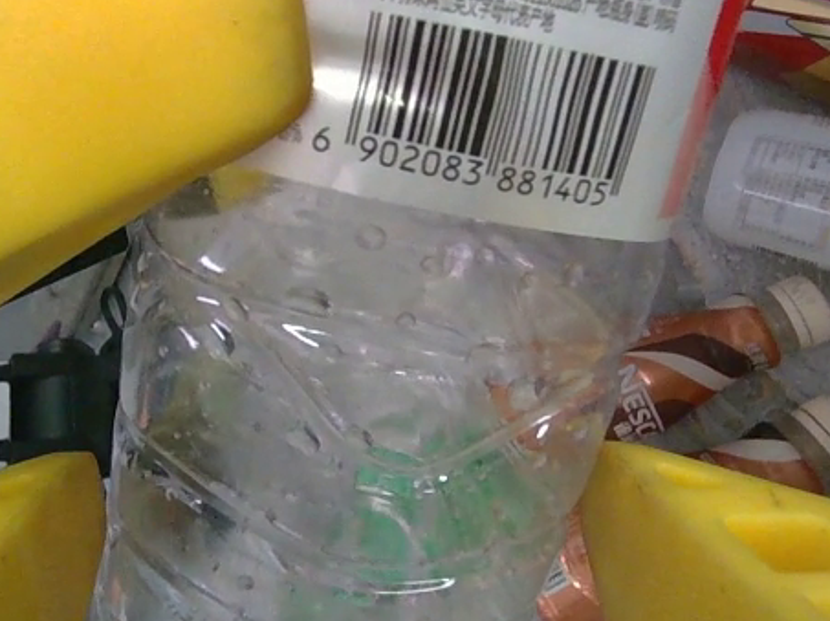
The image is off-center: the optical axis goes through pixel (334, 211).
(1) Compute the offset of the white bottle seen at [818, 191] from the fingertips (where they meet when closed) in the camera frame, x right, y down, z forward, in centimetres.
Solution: (20.4, -4.4, 20.8)
